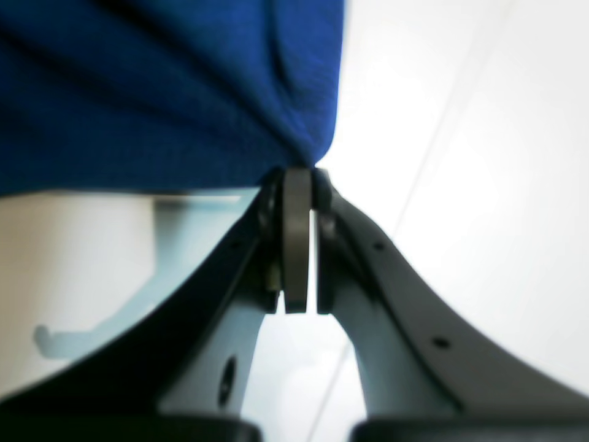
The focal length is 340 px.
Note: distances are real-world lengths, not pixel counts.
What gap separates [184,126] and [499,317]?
0.19 m

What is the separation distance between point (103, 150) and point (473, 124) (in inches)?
6.51

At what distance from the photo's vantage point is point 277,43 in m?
0.13

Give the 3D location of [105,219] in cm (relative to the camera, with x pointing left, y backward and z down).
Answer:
(8.1, -14.7, -0.1)

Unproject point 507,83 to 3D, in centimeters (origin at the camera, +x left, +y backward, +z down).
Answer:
(-10.4, -16.0, -6.7)

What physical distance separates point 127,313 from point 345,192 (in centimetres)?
11.6

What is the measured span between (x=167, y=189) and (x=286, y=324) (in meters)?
0.09

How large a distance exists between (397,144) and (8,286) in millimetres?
185

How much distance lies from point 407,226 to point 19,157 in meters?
0.17

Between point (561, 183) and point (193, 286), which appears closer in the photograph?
point (193, 286)

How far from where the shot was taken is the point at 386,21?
0.487 feet

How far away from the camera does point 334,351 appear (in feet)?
0.57

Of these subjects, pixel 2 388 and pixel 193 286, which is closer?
pixel 193 286

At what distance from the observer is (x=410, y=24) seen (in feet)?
0.49

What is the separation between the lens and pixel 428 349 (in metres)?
0.05

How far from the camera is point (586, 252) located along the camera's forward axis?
0.605 ft

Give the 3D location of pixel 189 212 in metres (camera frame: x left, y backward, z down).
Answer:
(0.046, -0.150, -0.004)

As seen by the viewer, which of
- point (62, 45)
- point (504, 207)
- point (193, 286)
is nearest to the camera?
point (193, 286)

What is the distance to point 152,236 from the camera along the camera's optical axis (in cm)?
15.1

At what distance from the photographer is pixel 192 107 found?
132 millimetres

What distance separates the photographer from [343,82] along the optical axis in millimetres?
150

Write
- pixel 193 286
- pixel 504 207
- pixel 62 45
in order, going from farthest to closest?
pixel 504 207, pixel 62 45, pixel 193 286
